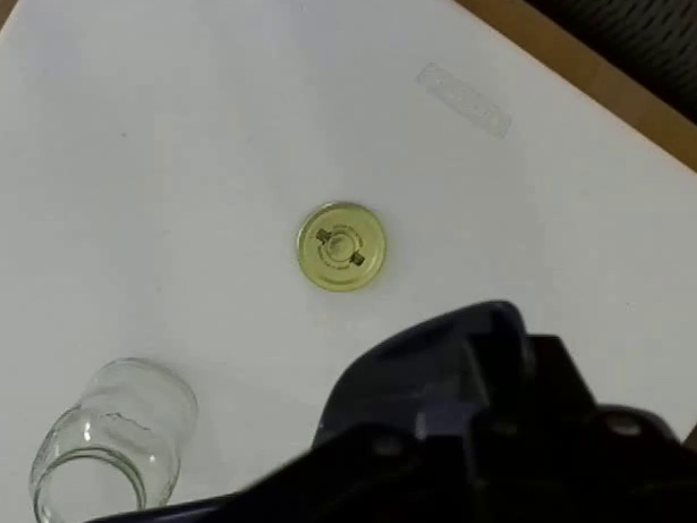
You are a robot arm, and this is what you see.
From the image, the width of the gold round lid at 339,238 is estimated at 2.6 inches.
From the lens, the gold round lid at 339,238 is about 24.3 inches away.
